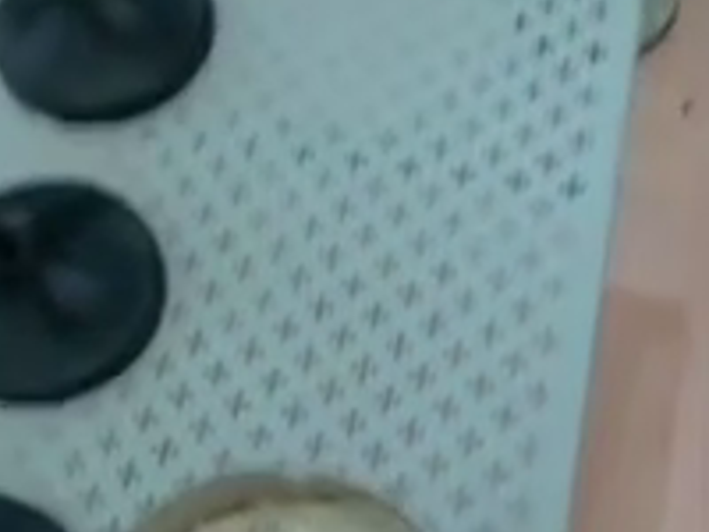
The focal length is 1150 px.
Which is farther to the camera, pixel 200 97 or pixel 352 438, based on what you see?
pixel 200 97

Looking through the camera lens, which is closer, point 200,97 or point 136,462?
point 136,462

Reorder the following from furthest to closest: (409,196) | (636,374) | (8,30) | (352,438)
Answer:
(636,374)
(8,30)
(409,196)
(352,438)

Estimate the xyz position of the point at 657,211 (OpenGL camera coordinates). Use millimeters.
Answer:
(130, 23, -485)

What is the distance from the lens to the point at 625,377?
17.73 inches

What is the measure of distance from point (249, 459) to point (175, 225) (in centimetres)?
7.6

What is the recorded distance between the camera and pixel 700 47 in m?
0.522

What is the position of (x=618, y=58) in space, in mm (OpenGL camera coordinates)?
(82, 63, -356)

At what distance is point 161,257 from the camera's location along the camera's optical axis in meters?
0.333

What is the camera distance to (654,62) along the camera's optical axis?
521mm

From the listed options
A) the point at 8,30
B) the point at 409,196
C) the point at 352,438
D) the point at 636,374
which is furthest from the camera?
the point at 636,374

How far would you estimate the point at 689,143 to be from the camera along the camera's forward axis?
1.637 ft

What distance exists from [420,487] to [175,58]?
0.151 metres

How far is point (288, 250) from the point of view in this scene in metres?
0.334

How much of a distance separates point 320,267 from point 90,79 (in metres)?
0.091

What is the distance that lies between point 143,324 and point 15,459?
0.049 m

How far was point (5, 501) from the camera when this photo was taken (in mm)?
299

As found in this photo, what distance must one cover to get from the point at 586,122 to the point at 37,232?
16.1cm

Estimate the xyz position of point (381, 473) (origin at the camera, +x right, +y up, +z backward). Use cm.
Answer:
(0.7, -5.5, -29.9)

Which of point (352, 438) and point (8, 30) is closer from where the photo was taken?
point (352, 438)

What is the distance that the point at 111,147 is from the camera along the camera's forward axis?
35.6 cm

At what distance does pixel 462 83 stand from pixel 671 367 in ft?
0.538

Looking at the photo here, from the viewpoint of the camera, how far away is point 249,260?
1.095 feet
